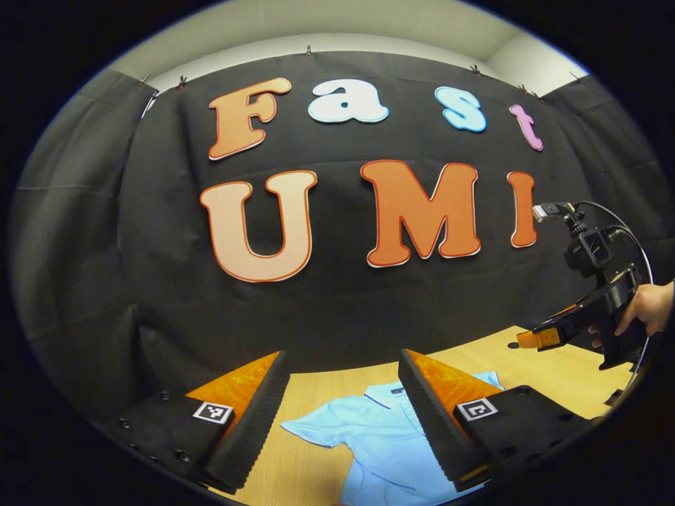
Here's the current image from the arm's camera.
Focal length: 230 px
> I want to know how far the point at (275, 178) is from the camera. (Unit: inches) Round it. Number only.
23
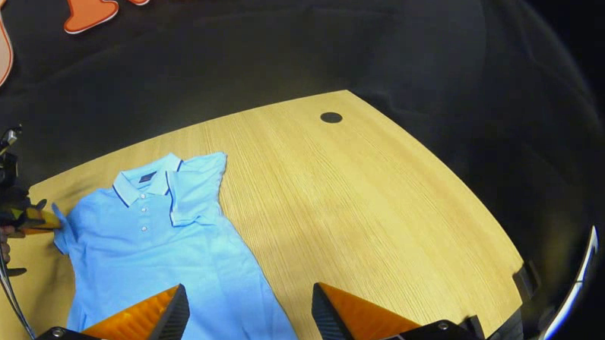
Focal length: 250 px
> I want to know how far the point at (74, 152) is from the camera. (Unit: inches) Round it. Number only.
18
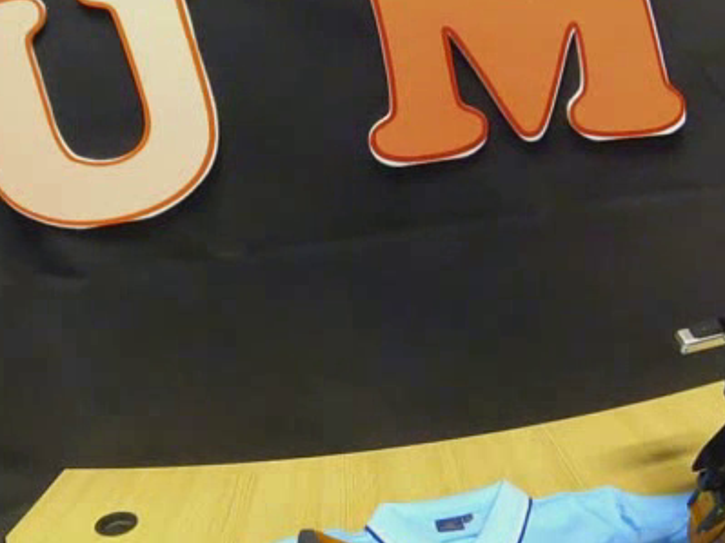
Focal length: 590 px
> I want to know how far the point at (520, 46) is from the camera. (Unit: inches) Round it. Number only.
22
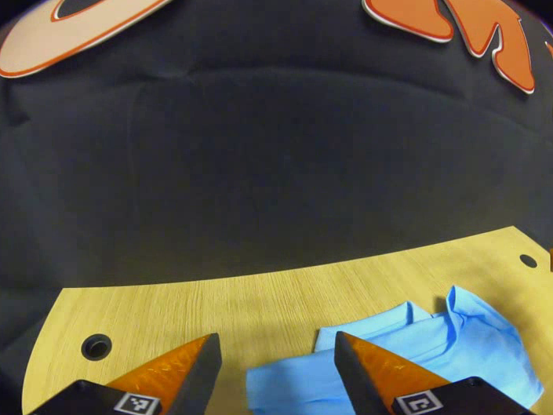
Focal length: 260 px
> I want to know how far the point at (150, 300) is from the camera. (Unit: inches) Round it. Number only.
13
